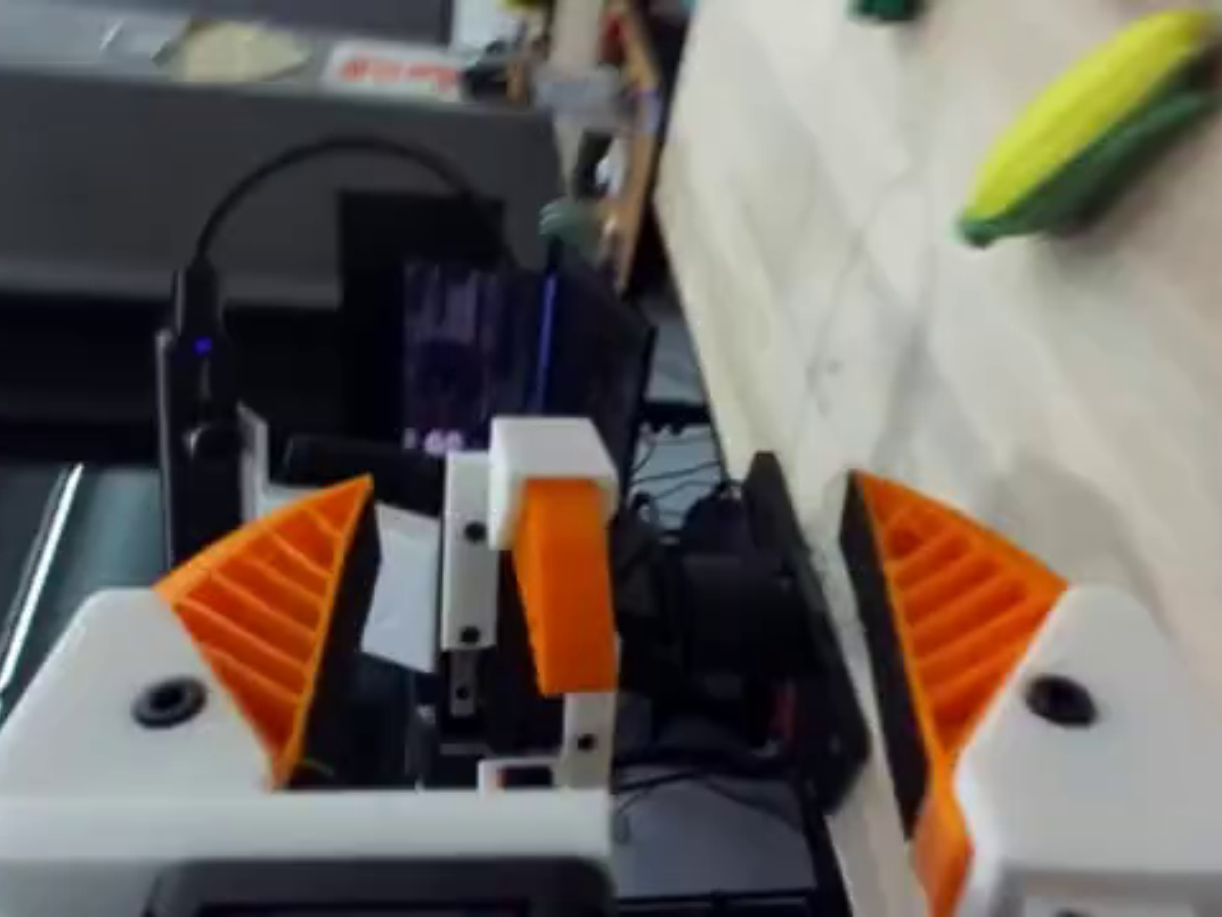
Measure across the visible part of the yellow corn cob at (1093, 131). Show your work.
Real size ≈ 3.7 cm
Edge pixels: (1050, 82), (1132, 176)
Apparent size = sqrt((1132 - 1050)^2 + (176 - 82)^2) = 125 px
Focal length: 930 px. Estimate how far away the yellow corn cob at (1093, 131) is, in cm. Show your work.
Distance from the camera = focal length * real size / apparent size = 930 * 3.7 / 125 = 27.5 cm
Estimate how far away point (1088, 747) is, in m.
0.109
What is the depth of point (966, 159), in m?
0.368
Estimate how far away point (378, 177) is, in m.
3.133
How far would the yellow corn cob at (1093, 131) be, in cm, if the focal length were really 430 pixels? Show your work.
Distance from the camera = focal length * real size / apparent size = 430 * 3.7 / 125 = 12.7 cm
